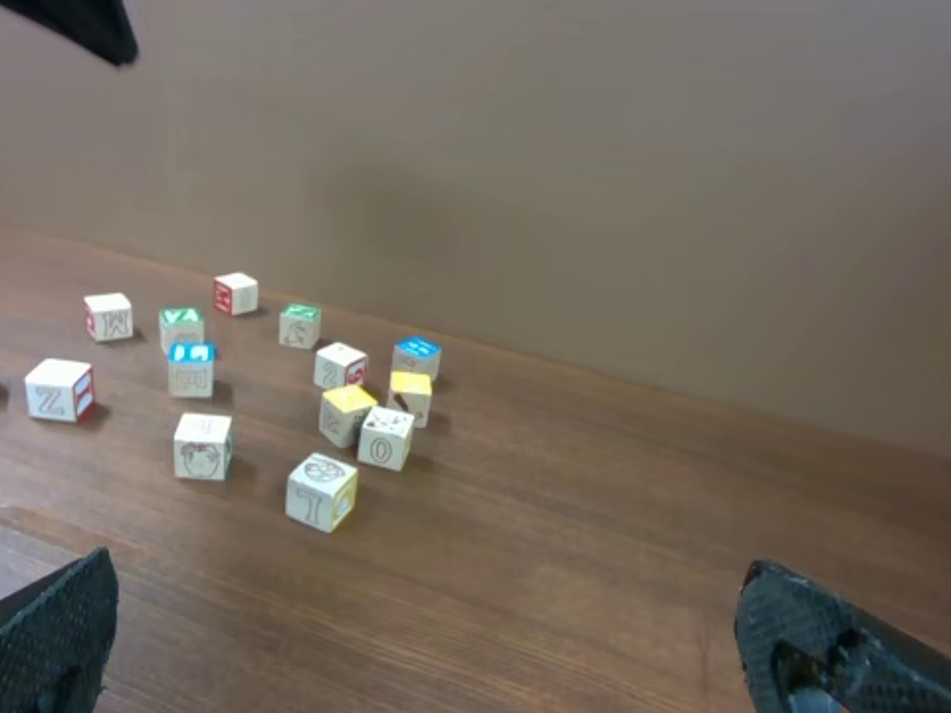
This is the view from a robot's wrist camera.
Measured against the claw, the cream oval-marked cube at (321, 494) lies left.
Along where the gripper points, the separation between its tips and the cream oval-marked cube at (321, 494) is 0.22 m.
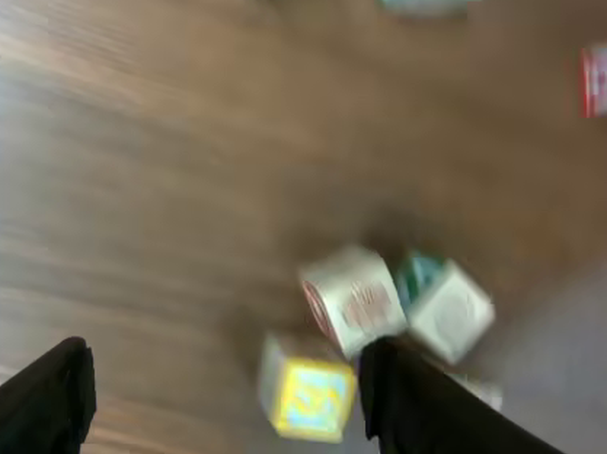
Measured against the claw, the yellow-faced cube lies right.
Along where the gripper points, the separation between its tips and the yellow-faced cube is 0.06 m.
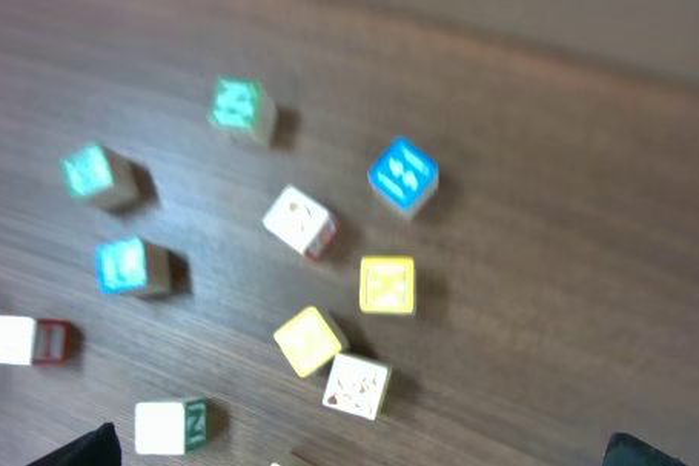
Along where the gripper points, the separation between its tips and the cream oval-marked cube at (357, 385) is 0.16 m.
